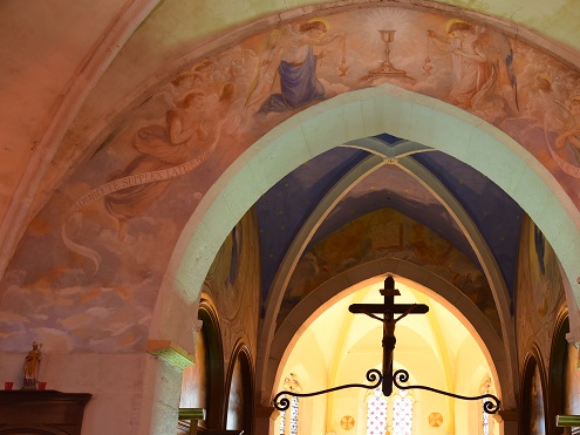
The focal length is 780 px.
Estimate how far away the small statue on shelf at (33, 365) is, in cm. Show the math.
Edge pixels: (35, 342), (29, 389)
True size ≈ 35.7 cm
Apparent size = √((35 - 29)² + (389 - 342)²) = 47 px
Distance = focal length × true size / apparent size = 780 × 35.7 / 47 = 592.5 cm
